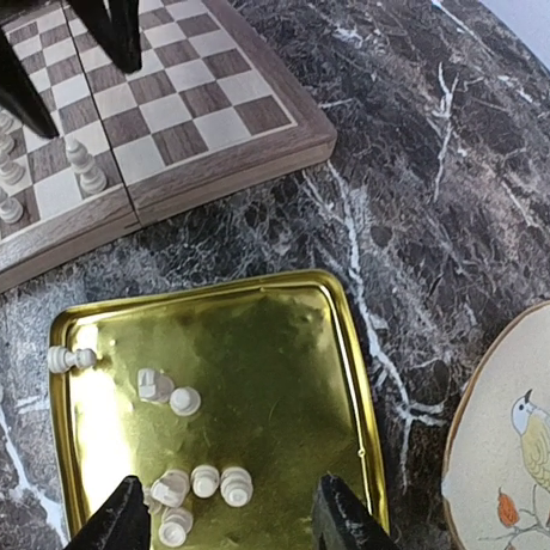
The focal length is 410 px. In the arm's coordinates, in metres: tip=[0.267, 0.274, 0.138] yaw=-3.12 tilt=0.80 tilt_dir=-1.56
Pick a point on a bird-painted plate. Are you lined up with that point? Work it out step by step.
Bird-painted plate: pixel (533, 460)
Going straight down, the gripper lands at: (231, 462)
Gap right in the image: about 0.193 m
Gap up in the image: about -0.020 m
Image right, in the arm's axes = (cos(yaw), sin(yaw)) = (cos(-3.12), sin(-3.12)) = (-1.000, -0.022)
Image up, in the arm's axes = (-sin(yaw), cos(yaw)) = (0.022, -1.000)
Move = gap right * image right + gap up * image up = 0.193 * (-1.000, -0.022) + (-0.020) * (0.022, -1.000) = (-0.193, 0.016) m
New position = tip + move = (0.267, 0.274) + (-0.193, 0.016) = (0.074, 0.290) m
Length of the move = sqrt((-0.193)^2 + 0.016^2) = 0.194 m
Lined up (within 0.02 m)? 0.194 >= 0.02, so no
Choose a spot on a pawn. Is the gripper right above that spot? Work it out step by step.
Pawn: pixel (10, 208)
Going straight down, the gripper lands at: (231, 462)
Gap right in the image: about -0.138 m
Gap up in the image: about 0.144 m
Image right, in the arm's axes = (cos(yaw), sin(yaw)) = (cos(-3.12), sin(-3.12)) = (-1.000, -0.022)
Image up, in the arm's axes = (-sin(yaw), cos(yaw)) = (0.022, -1.000)
Move = gap right * image right + gap up * image up = -0.138 * (-1.000, -0.022) + 0.144 * (0.022, -1.000) = (0.141, -0.141) m
New position = tip + move = (0.267, 0.274) + (0.141, -0.141) = (0.408, 0.133) m
Length of the move = sqrt(0.141^2 + (-0.141)^2) = 0.199 m
Lined up (within 0.02 m)? 0.199 >= 0.02, so no
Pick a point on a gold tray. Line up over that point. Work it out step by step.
Gold tray: pixel (268, 347)
Going straight down, the gripper lands at: (231, 462)
Gap right in the image: about 0.022 m
Gap up in the image: about 0.066 m
Image right, in the arm's axes = (cos(yaw), sin(yaw)) = (cos(-3.12), sin(-3.12)) = (-1.000, -0.022)
Image up, in the arm's axes = (-sin(yaw), cos(yaw)) = (0.022, -1.000)
Move = gap right * image right + gap up * image up = 0.022 * (-1.000, -0.022) + 0.066 * (0.022, -1.000) = (-0.021, -0.066) m
New position = tip + move = (0.267, 0.274) + (-0.021, -0.066) = (0.246, 0.208) m
Length of the move = sqrt((-0.021)^2 + (-0.066)^2) = 0.069 m
Lined up before moving (within 0.02 m)? 0.069 >= 0.02, so no
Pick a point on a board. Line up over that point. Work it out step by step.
Board: pixel (212, 120)
Going straight down, the gripper lands at: (231, 462)
Gap right in the image: about -0.010 m
Gap up in the image: about 0.212 m
Image right, in the arm's axes = (cos(yaw), sin(yaw)) = (cos(-3.12), sin(-3.12)) = (-1.000, -0.022)
Image up, in the arm's axes = (-sin(yaw), cos(yaw)) = (0.022, -1.000)
Move = gap right * image right + gap up * image up = -0.010 * (-1.000, -0.022) + 0.212 * (0.022, -1.000) = (0.015, -0.212) m
New position = tip + move = (0.267, 0.274) + (0.015, -0.212) = (0.282, 0.062) m
Length of the move = sqrt(0.015^2 + (-0.212)^2) = 0.213 m
Lined up before moving (within 0.02 m)? 0.213 >= 0.02, so no
